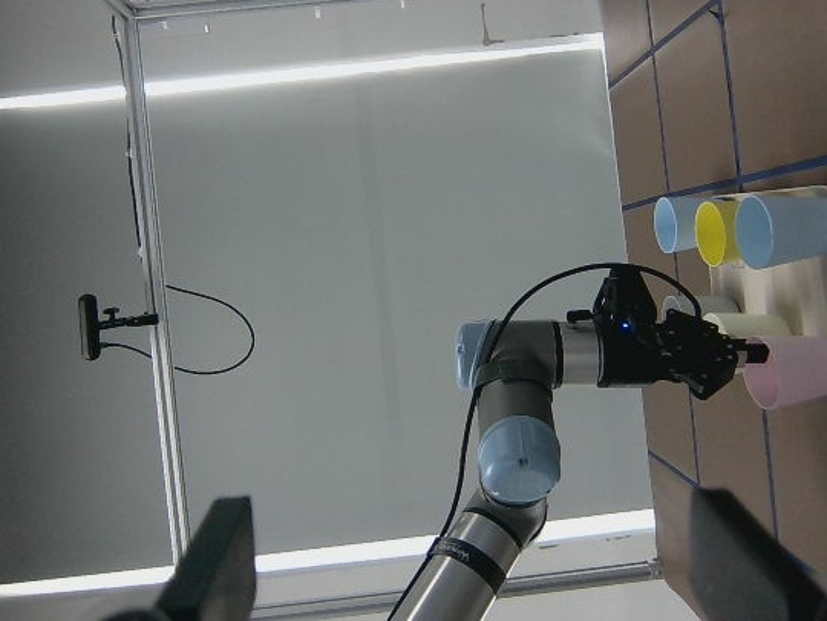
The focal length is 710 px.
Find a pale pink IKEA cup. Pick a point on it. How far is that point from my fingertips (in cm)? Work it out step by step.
Where the fingertips would meet: at (467, 509), depth ≈ 16.0 cm
Pale pink IKEA cup: at (804, 368), depth ≈ 71.3 cm
Forward = object depth − fingertip depth = 71.3 − 16.0 = 55.3 cm
Right of the fingertips ≈ 37.9 cm
Down from the fingertips ≈ 5.8 cm
Straight-line distance = √(forward² + right² + down²) = √(55.3² + 37.9² + 5.8²) = 67.3 cm
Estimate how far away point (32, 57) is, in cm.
225.1
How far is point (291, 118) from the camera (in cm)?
208.3
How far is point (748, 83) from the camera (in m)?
0.876
